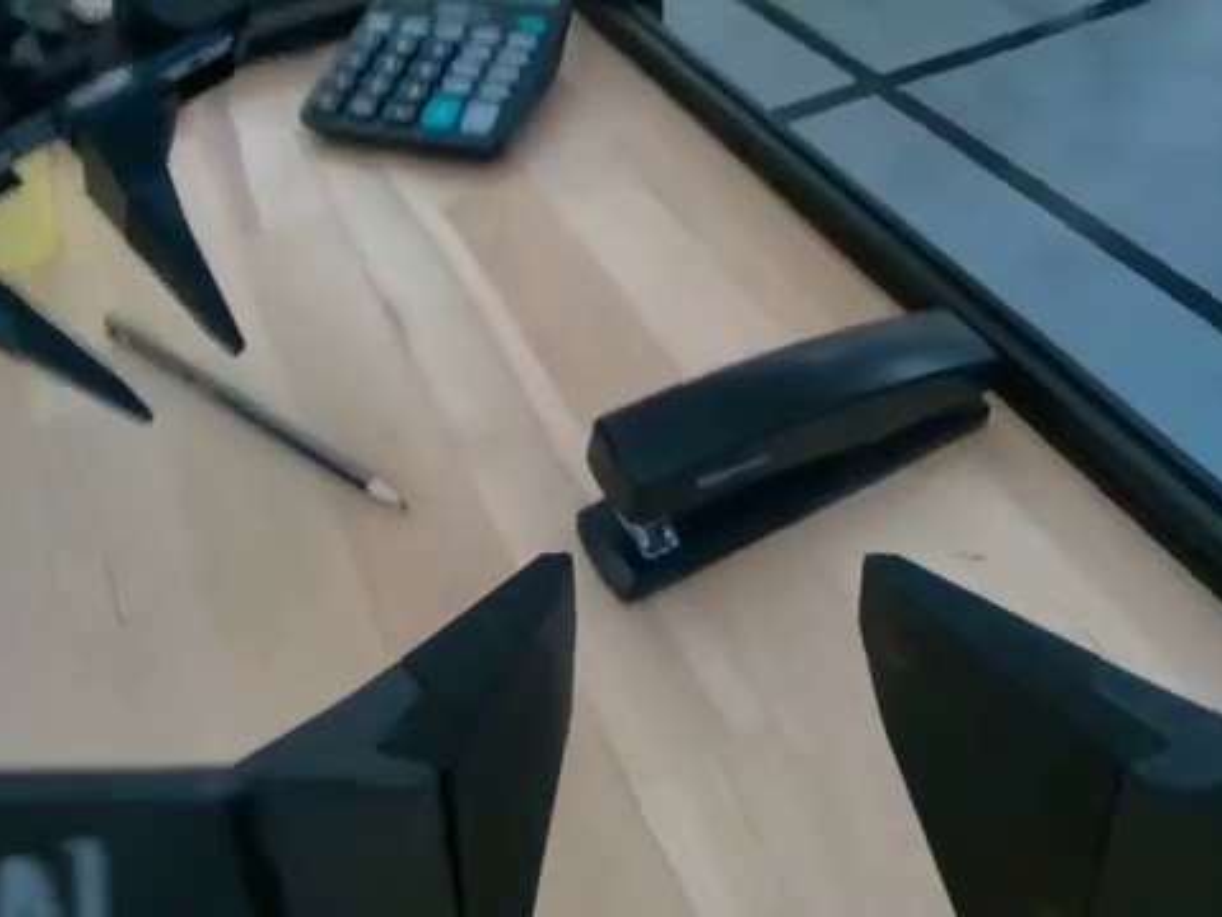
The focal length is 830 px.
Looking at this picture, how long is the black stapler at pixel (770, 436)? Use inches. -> The overall length of the black stapler at pixel (770, 436) works out to 5.9 inches.
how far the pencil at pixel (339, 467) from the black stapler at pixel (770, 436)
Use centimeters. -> The vector from the pencil at pixel (339, 467) to the black stapler at pixel (770, 436) has a length of 15.8 centimeters.
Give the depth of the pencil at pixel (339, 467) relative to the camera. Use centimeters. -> From the viewpoint of this photo, the pencil at pixel (339, 467) is 29.9 centimeters away.
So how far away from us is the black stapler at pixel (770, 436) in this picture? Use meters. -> Along the camera's viewing axis, the black stapler at pixel (770, 436) is 0.243 meters out.
